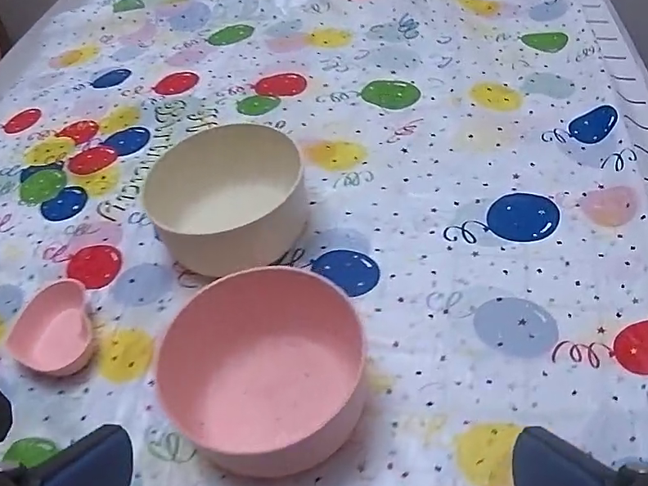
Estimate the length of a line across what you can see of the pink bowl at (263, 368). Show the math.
Actual size ≈ 11.6 cm
Opposite edges: (194, 296), (343, 444)
Apparent size = √((343 - 194)² + (444 - 296)²) = 210 px
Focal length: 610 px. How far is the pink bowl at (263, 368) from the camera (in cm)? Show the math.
Distance = focal length · actual size / apparent size = 610 · 11.6 / 210 = 33.7 cm
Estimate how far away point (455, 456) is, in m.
0.316
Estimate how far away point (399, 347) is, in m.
0.362
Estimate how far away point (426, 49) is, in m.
0.557
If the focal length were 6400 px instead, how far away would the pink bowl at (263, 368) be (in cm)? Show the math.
Distance = focal length · actual size / apparent size = 6400 · 11.6 / 210 = 353.5 cm
